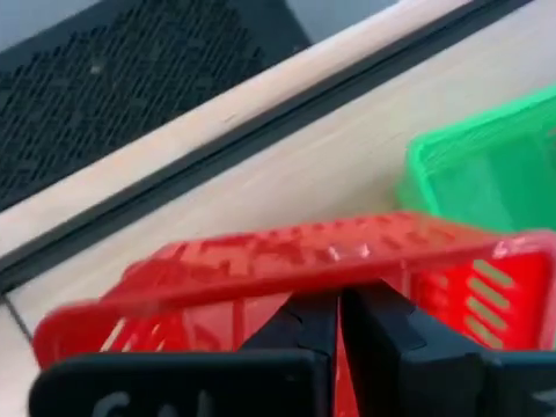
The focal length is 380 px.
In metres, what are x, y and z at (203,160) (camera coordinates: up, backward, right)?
(0.027, -0.212, -0.041)

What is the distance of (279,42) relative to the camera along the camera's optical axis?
1.686 ft

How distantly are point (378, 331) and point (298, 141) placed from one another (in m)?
0.139

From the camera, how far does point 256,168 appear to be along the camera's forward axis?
0.629 feet

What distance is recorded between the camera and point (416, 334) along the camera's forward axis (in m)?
0.062

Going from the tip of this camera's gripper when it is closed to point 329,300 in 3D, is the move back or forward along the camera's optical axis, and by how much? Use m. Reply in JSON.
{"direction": "back", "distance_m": 0.030}

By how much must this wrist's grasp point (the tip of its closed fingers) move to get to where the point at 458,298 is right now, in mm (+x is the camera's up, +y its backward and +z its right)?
(-11, -19, 46)

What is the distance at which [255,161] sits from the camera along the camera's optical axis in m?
0.192

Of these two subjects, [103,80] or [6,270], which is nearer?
[6,270]

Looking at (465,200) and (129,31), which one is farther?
(129,31)

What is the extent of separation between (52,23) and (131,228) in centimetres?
46.2

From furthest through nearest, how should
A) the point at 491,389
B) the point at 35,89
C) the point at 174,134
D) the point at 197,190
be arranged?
the point at 35,89, the point at 174,134, the point at 197,190, the point at 491,389

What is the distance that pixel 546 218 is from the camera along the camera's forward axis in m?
0.201

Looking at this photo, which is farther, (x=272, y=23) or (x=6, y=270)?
(x=272, y=23)

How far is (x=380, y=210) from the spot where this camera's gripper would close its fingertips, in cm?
9.5

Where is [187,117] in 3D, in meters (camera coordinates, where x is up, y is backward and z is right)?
(0.055, -0.231, -0.055)

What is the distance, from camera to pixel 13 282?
192 mm

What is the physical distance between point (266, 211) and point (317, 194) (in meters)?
0.028

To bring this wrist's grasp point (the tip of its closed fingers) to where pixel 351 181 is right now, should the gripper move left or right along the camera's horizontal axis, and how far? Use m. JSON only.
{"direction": "right", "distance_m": 0.022}

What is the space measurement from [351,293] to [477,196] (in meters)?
0.147

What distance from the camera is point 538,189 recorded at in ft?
0.653

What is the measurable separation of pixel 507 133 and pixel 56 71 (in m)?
0.534

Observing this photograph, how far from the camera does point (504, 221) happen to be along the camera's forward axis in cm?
19.9

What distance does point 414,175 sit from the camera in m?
0.139

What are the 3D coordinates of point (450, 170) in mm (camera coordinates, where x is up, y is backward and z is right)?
(20, -193, 91)

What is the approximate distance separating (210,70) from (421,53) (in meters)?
0.354

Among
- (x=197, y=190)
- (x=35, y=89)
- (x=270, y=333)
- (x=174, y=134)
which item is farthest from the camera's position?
(x=35, y=89)
